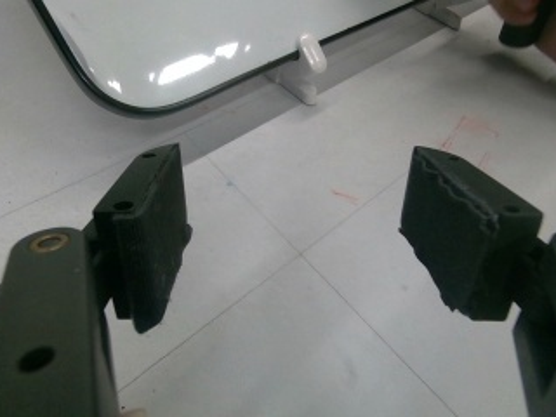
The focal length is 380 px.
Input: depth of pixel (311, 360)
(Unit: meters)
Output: 0.144
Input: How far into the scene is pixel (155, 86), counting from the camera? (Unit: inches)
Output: 6.5
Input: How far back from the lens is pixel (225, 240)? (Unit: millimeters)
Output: 170
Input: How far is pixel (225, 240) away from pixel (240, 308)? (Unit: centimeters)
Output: 3.2
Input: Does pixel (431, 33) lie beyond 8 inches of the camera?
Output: yes
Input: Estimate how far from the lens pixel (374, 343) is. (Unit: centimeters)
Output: 15.1
